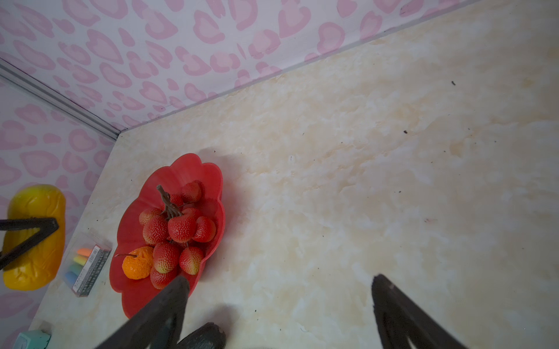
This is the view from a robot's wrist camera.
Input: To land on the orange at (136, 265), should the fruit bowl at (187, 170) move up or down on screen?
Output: Down
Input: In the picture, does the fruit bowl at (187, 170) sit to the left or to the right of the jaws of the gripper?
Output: Left
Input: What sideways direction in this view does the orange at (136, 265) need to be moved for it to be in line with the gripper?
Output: Right
